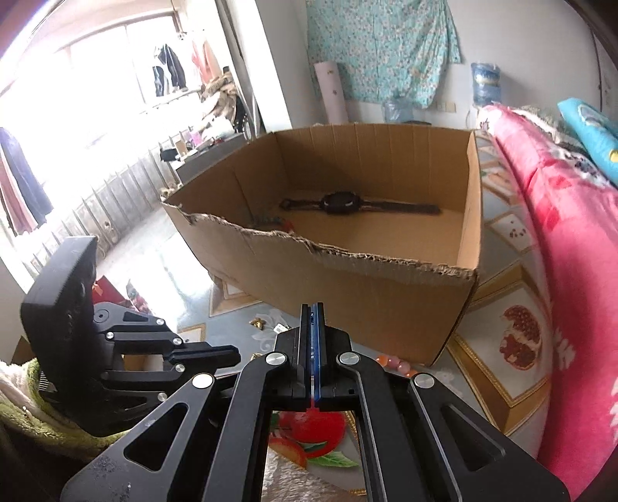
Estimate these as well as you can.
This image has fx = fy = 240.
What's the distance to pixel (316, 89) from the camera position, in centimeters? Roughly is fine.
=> Maybe 185 centimeters.
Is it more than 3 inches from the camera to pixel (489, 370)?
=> yep
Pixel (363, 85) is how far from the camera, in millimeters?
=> Maybe 1741 millimeters.
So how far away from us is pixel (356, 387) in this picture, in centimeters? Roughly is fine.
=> Depth: 8 centimeters.
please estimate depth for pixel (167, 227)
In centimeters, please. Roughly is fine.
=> Its depth is about 162 centimeters.
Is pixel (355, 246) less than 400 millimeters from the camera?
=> yep
